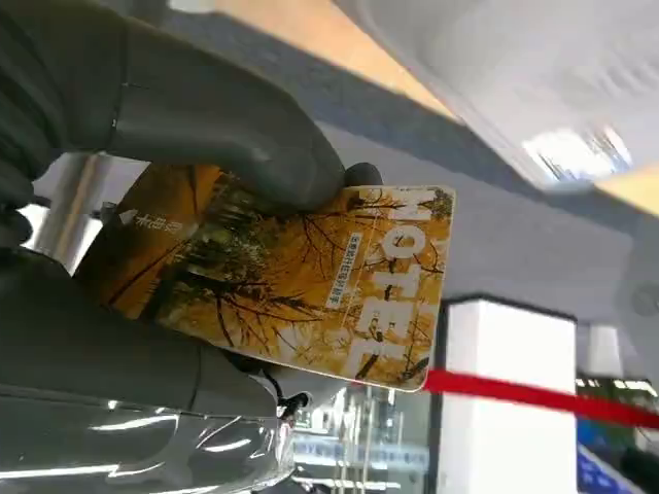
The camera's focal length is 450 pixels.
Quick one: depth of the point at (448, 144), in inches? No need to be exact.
59

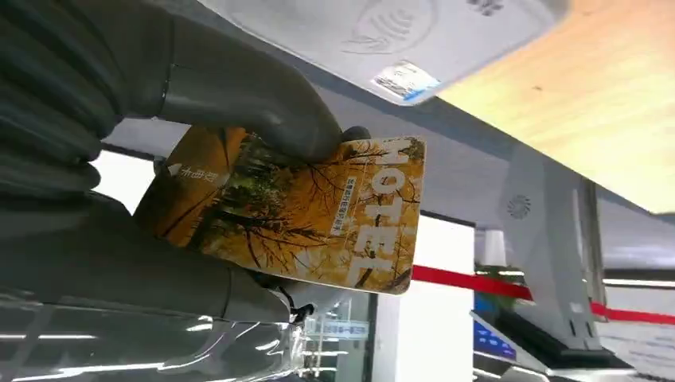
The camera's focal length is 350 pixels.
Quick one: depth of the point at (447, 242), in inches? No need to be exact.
142

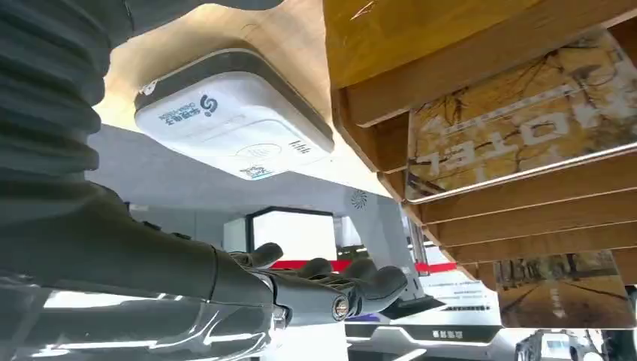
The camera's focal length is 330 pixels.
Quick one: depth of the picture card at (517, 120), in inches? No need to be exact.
3

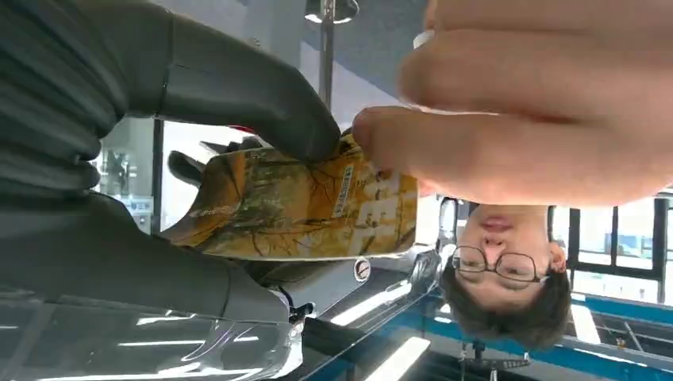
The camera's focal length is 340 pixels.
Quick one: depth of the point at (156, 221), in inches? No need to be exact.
133

